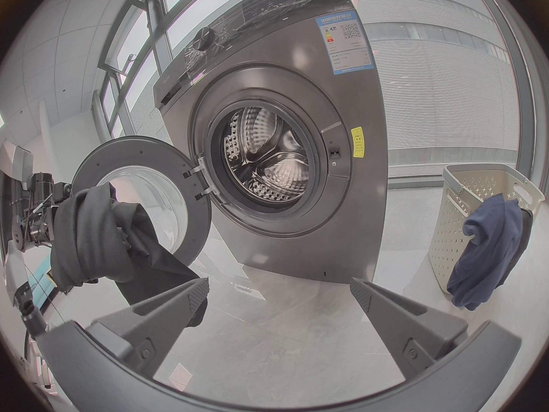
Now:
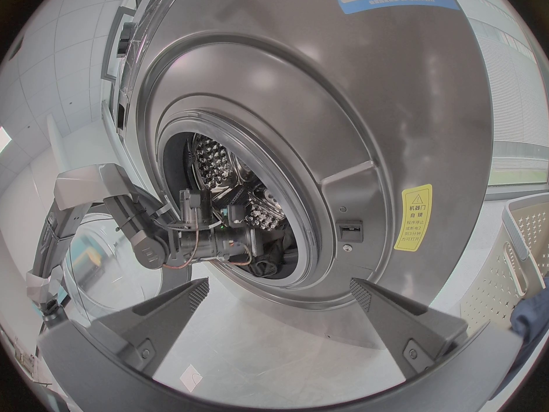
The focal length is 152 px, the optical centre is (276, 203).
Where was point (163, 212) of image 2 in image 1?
[197, 171]
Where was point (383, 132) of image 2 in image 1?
[343, 111]
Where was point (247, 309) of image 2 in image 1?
[250, 271]
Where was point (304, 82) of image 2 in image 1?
[318, 94]
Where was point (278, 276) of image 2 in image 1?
[291, 207]
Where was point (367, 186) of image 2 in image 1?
[339, 131]
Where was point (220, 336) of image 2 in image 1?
[227, 297]
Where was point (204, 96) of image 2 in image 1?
[270, 92]
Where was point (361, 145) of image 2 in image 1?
[336, 116]
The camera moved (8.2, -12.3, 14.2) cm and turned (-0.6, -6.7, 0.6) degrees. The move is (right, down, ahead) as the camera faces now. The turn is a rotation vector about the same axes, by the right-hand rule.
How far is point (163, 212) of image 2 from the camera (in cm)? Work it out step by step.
Same point in image 1: (197, 171)
Lens distortion: too large to triangulate
Depth ≈ 31.7 cm
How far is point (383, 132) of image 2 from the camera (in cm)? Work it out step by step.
Same point in image 1: (343, 111)
Lens distortion: too large to triangulate
Depth ≈ 6.5 cm
